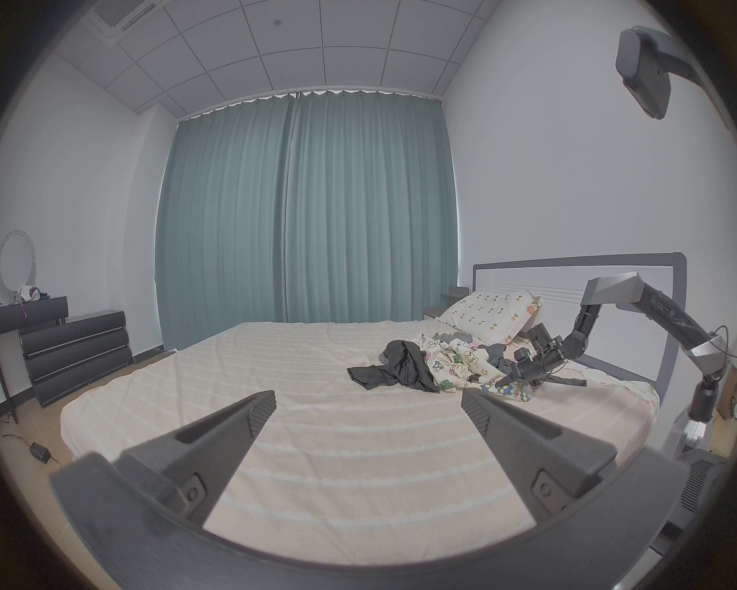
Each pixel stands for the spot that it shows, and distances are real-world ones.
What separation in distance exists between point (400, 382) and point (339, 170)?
187.4 centimetres

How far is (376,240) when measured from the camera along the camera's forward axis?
1802 millimetres

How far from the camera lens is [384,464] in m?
0.315

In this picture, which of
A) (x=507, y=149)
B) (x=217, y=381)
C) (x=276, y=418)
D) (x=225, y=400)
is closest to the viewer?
(x=276, y=418)

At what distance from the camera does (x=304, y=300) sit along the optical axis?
1784mm

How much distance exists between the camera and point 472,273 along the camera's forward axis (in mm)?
1641

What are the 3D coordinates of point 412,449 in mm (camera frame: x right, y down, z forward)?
(97, 331, 351)

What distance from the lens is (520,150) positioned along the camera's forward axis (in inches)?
35.11

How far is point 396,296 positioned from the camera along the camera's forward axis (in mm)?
1865

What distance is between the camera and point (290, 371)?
722 millimetres

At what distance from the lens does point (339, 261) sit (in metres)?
1.786

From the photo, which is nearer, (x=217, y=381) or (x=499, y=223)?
(x=217, y=381)

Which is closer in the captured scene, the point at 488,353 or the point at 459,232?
the point at 488,353

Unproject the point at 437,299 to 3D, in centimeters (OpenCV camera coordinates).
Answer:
(71.8, 4.8, 196.8)

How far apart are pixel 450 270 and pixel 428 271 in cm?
24.0

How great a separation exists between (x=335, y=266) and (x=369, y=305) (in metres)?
0.476

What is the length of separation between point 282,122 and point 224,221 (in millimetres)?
1220

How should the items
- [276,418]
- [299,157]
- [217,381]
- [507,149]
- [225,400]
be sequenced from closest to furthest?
1. [276,418]
2. [225,400]
3. [217,381]
4. [507,149]
5. [299,157]

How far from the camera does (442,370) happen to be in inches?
23.69

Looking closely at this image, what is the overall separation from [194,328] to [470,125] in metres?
3.431

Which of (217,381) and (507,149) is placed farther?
(507,149)

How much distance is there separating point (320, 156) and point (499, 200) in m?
1.639

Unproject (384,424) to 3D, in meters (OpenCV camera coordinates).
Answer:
(0.044, 0.323, 0.440)
